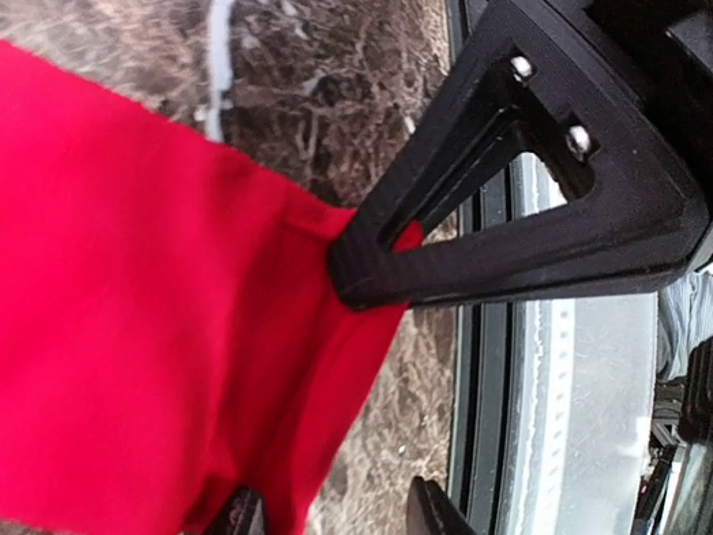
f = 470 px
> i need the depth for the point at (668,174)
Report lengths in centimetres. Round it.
Depth: 6 cm.
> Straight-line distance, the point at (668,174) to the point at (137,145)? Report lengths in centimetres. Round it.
Around 9 cm.
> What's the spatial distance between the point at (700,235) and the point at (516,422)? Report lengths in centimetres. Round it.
About 15 cm, straight-line.
